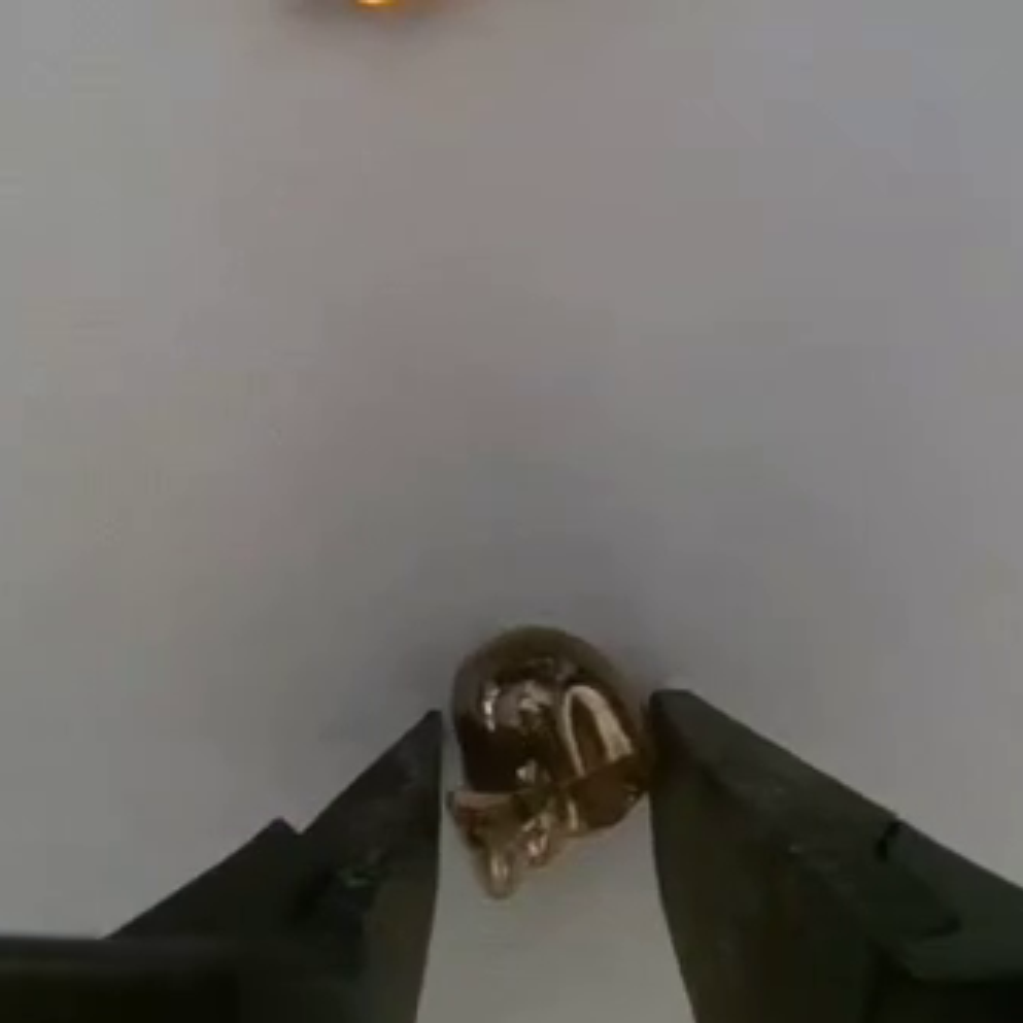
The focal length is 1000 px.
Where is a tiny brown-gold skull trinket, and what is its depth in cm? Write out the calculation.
Pixel: (539, 718)
Opposite edges: (472, 655), (585, 832)
Size in the image = sqrt((585 - 472)^2 + (832 - 655)^2) = 210 px
Actual size ≈ 2.0 cm
Distance from the camera = focal length * actual size / size in the image = 1000 * 2.0 / 210 = 9.5 cm
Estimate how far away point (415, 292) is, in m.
0.10
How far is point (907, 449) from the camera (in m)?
0.10
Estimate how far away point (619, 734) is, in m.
0.10
